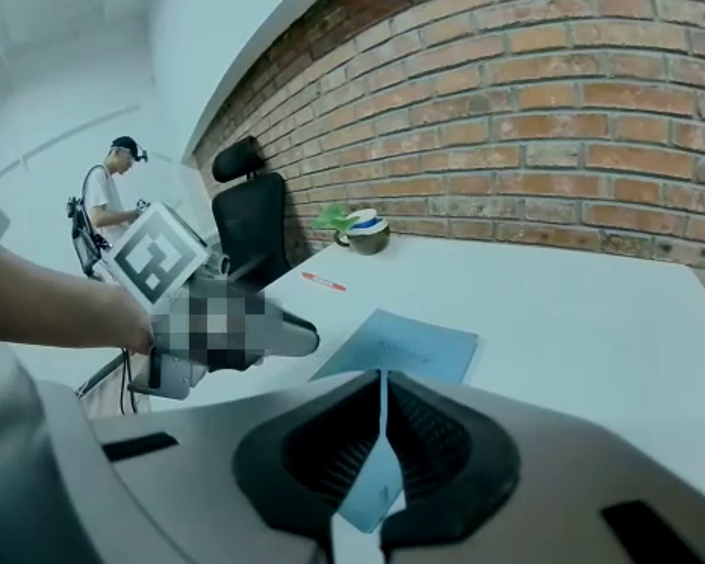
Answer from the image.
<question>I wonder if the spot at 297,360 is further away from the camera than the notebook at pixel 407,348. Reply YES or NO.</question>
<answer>YES</answer>
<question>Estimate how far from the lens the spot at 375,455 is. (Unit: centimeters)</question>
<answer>17.3 centimeters</answer>
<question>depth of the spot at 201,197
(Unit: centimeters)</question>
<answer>204.9 centimeters</answer>
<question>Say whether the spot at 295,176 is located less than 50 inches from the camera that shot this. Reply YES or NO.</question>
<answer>YES</answer>
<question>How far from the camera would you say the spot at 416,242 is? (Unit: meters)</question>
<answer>0.504 meters</answer>
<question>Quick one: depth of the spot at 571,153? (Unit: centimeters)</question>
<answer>27.7 centimeters</answer>
